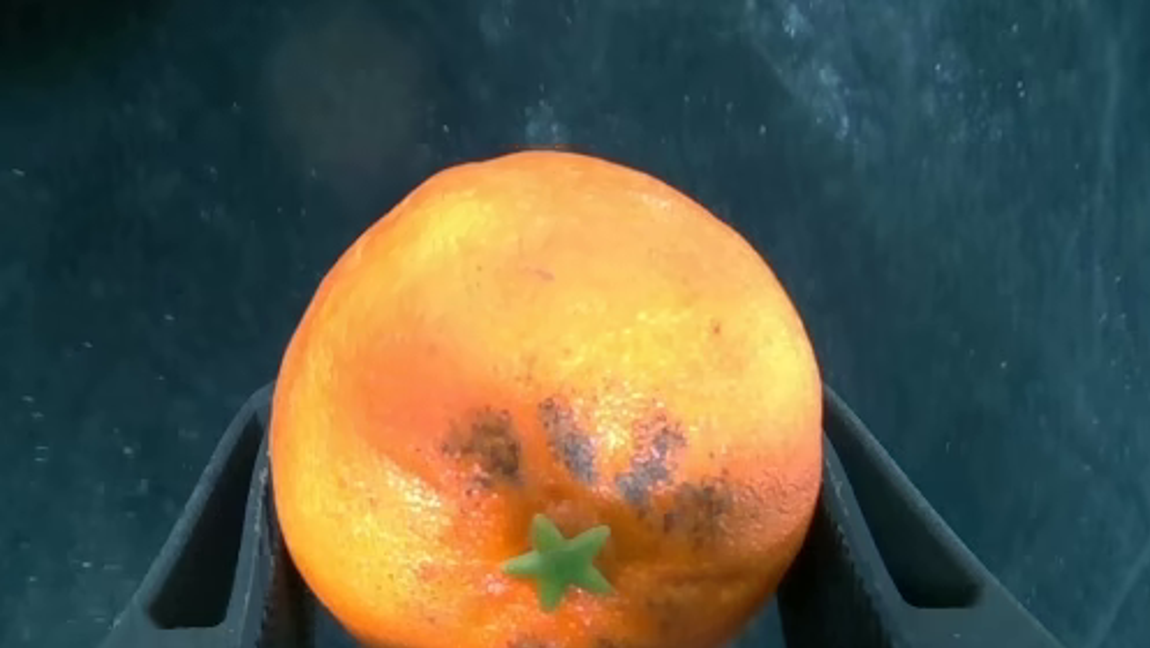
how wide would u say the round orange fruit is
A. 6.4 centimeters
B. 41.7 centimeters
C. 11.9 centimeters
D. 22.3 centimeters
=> A
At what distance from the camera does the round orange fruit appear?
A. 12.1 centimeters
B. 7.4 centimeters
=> B
